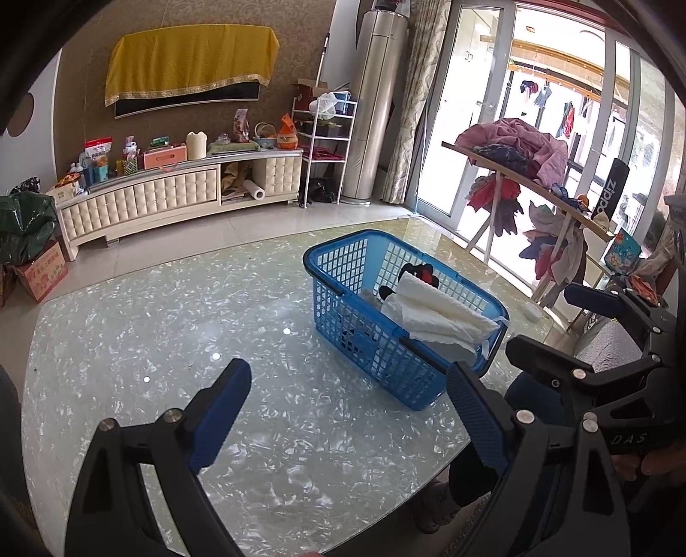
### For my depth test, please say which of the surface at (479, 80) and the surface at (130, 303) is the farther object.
surface at (479, 80)

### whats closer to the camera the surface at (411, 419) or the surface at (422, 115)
surface at (411, 419)

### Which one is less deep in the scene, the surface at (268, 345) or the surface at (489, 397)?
surface at (489, 397)

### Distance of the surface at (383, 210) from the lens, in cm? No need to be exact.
209

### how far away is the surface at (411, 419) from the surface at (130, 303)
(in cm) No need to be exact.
50

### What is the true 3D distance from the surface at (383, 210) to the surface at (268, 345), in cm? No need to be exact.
191

